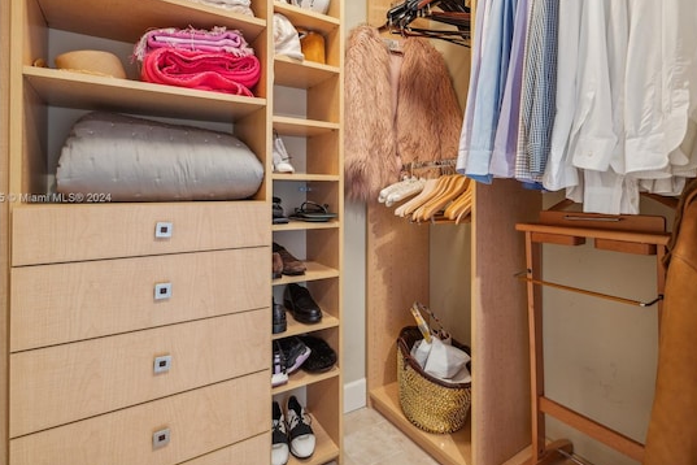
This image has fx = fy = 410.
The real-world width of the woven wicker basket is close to 0.302m.
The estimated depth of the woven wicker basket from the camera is 1.434m.
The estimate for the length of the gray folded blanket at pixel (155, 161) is 0.528m.
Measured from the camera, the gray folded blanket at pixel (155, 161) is 1.072m away.
